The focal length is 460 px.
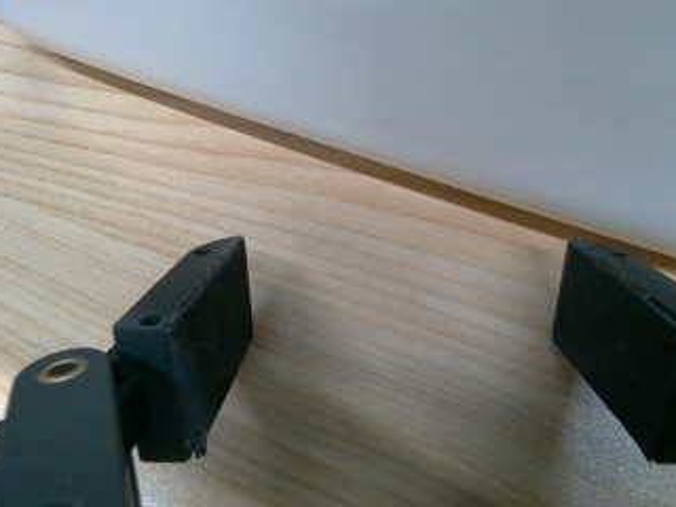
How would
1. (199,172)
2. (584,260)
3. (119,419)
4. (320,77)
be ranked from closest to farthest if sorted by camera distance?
(119,419)
(584,260)
(320,77)
(199,172)

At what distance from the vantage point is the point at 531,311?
105 mm

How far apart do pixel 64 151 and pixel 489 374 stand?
0.128m

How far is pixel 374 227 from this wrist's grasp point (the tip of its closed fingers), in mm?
16

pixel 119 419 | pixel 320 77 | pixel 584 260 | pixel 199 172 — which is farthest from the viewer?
pixel 199 172

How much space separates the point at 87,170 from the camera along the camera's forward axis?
13.0cm

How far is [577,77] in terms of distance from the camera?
0.088 m

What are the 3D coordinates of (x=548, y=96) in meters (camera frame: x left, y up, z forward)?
(-0.043, 0.032, 0.091)

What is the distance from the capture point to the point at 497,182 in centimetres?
10.4

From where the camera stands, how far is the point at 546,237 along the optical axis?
11.4cm

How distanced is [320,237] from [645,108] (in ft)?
0.249

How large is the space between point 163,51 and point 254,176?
0.037 m

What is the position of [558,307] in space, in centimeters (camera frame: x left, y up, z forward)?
(-4.9, -1.2, 9.9)

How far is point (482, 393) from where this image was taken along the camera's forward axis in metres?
0.097

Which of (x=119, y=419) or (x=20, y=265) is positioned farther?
(x=20, y=265)

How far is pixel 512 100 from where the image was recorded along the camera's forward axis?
0.094m

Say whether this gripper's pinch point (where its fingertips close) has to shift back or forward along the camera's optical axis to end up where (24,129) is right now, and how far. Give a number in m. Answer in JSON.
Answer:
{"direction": "forward", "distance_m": 0.027}

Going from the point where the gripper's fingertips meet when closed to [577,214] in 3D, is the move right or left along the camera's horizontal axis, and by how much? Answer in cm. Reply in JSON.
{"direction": "right", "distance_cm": 3.9}

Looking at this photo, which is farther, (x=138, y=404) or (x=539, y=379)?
(x=539, y=379)

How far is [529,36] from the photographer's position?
0.087 metres

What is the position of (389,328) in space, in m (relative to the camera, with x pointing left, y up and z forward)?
(-0.012, -0.017, 0.105)

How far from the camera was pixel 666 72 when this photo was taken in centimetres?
8.3

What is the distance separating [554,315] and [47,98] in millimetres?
157

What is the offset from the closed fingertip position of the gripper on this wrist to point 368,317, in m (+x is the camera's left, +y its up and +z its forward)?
(0.009, -0.008, -0.006)

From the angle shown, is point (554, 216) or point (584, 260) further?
point (554, 216)
